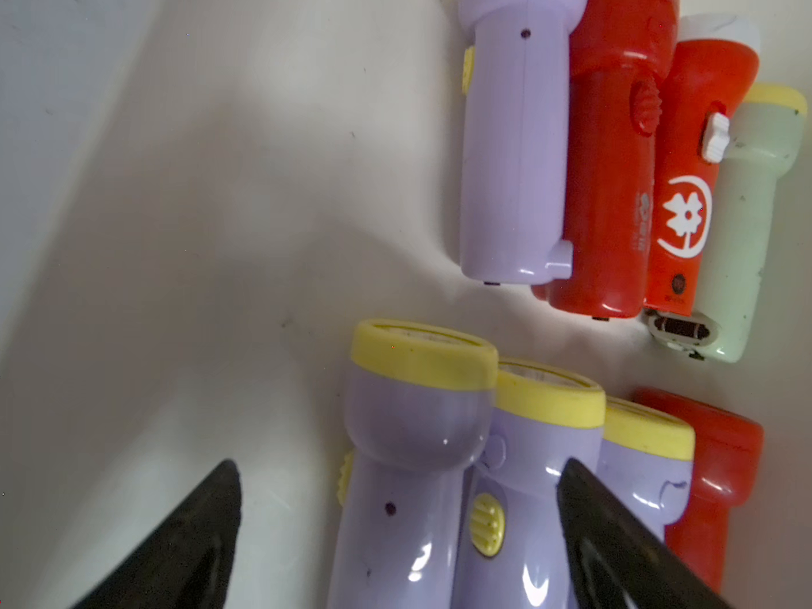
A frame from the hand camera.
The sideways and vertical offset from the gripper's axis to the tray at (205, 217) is 5.9 centimeters to the left and 4.4 centimeters up.
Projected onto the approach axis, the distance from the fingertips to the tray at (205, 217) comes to 5.0 centimeters.
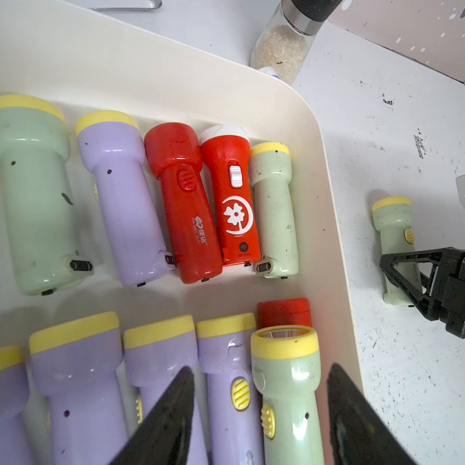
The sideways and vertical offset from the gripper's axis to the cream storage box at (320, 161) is 5.5 centimeters to the right and 3.1 centimeters up.
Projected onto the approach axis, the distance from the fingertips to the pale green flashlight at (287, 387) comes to 3.5 centimeters.
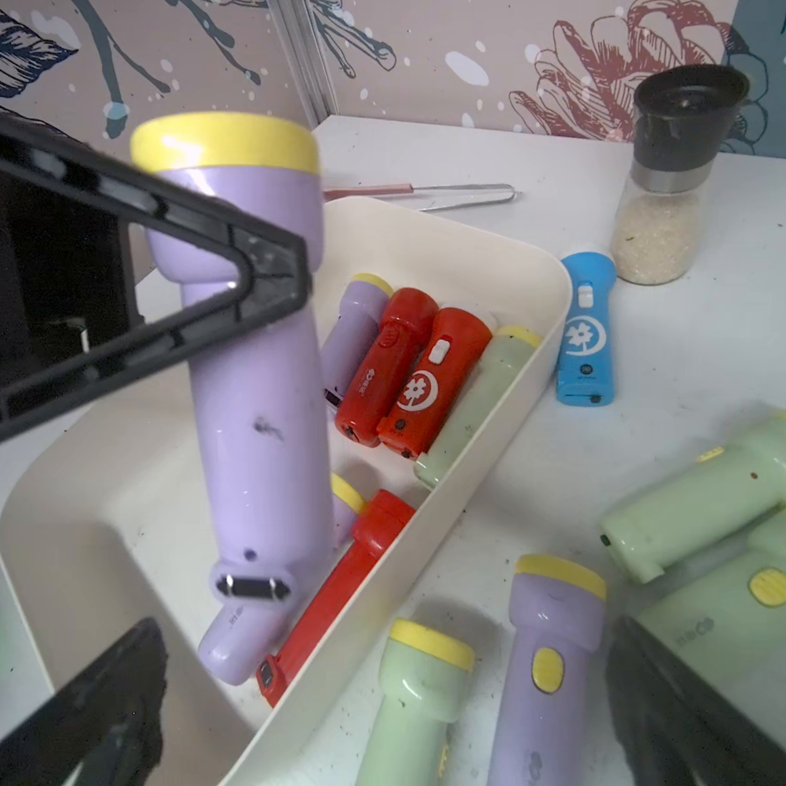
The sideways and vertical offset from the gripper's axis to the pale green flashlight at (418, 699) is 1.4 centimeters to the right and 12.7 centimeters down.
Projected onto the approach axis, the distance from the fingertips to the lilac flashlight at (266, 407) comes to 2.7 centimeters.
